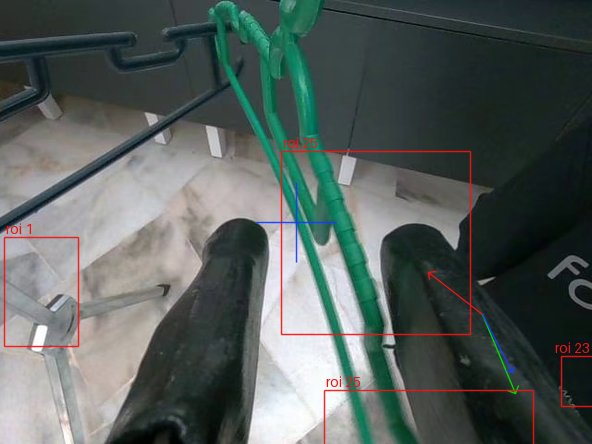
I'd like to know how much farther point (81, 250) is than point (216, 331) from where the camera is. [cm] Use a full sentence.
From the viewpoint, point (81, 250) is farther than point (216, 331) by approximately 93.5 cm.
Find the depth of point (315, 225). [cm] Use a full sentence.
Point (315, 225) is at a depth of 10.7 cm.
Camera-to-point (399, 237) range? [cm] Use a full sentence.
The camera sees point (399, 237) at a depth of 9.3 cm.
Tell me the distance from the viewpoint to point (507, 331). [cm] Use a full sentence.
The estimated depth of point (507, 331) from the camera is 6.2 cm.
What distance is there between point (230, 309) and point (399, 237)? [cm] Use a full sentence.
The segment joining point (230, 309) and point (399, 237) has a length of 4.7 cm.
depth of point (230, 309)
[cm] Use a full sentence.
The range from the camera to point (230, 309) is 6.5 cm.
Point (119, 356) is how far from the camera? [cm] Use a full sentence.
From the viewpoint of this photo, point (119, 356) is 84.9 cm away.
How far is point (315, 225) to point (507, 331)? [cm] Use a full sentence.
Between point (315, 225) and point (507, 331), the distance is 5.6 cm.
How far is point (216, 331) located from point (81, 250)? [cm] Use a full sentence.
The real-world distance between point (216, 331) and point (81, 250) is approximately 109.4 cm.
